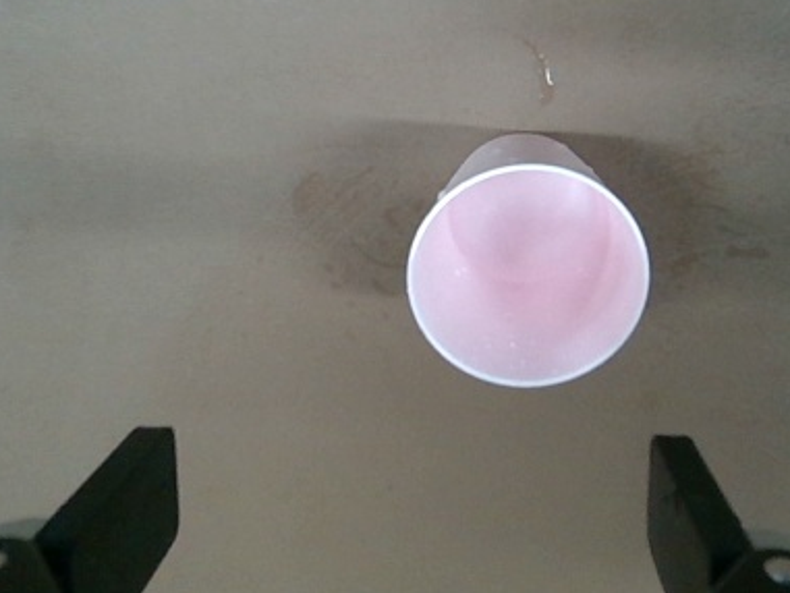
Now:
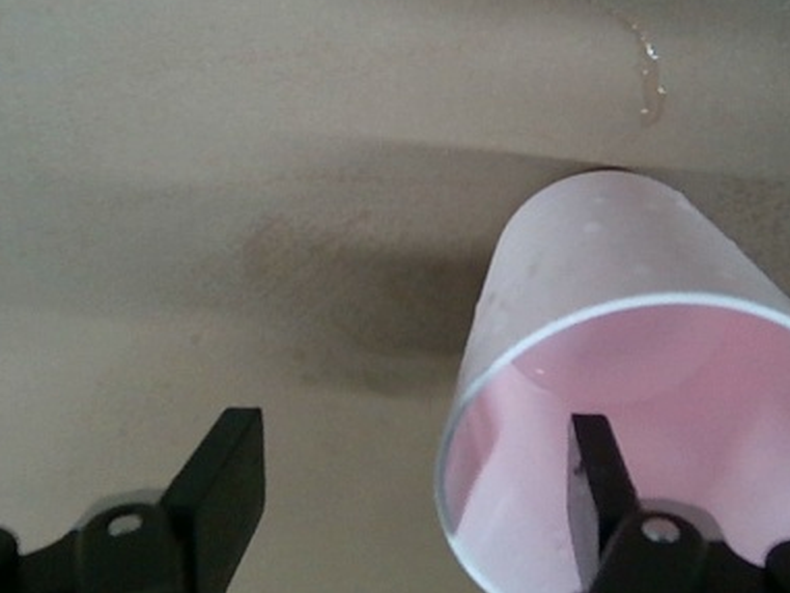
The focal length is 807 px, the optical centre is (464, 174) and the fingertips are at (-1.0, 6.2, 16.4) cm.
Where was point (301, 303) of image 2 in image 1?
[330, 231]
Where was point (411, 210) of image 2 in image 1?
[400, 165]
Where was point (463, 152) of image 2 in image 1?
[431, 126]
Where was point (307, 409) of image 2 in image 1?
[335, 307]
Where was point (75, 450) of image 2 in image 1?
[180, 342]
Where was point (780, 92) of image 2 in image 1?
[624, 80]
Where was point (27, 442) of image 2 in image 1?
[148, 337]
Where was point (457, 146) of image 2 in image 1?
[427, 122]
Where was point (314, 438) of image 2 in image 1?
[339, 329]
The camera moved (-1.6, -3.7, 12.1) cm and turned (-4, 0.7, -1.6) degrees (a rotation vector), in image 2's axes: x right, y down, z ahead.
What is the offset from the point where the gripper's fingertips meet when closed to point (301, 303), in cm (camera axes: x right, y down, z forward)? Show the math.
Match in image 1: (330, 231)
Lens distortion: small
Corrected for the turn = (330, 231) rotated by (4, -0.7, 1.6) degrees = (319, 171)
Parallax in y = 171 - 303 = -132 px
Pixels from centre = 171 - 174 = -3 px
Depth = (focal length × move down - pixels from centre × move ahead) / parallax = (807 × (-3.7) - (-3) × 12.1) / (-132) = (-2985.9 - (-36.3)) / (-132) = -2949.6 / (-132) = 22.3 cm
Right of the camera = (x - centre x) × depth / focal length = (301 - 464) × 22.3 / 807 = -4.5 cm
Down from the camera = (y - centre y) × depth / focal length = (303 - 174) × 22.3 / 807 = 3.6 cm
Offset = (right, down, depth) - fingertips = (-4.5, 3.6, 22.3) - (-1.0, 6.2, 16.4) = (-3.5, -2.6, 5.9) cm
Between the fingers? no
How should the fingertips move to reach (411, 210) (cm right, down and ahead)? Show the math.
Match in image 1: (400, 165)
Lens distortion: small
Corrected for the turn = (400, 165) rotated by (4, -0.7, 1.6) degrees = (391, 107)
Parallax in y = 107 - 210 = -103 px
Pixels from centre = 107 - 174 = -67 px
Depth = (focal length × move down - pixels from centre × move ahead) / parallax = (807 × (-3.7) - (-67) × 12.1) / (-103) = (-2985.9 - (-810.7)) / (-103) = -2175.2 / (-103) = 21.1 cm
Right of the camera = (x - centre x) × depth / focal length = (411 - 464) × 21.1 / 807 = -1.4 cm
Down from the camera = (y - centre y) × depth / focal length = (210 - 174) × 21.1 / 807 = 0.9 cm
Offset = (right, down, depth) - fingertips = (-1.4, 0.9, 21.1) - (-1.0, 6.2, 16.4) = (-0.4, -5.3, 4.7) cm
Between the fingers? no
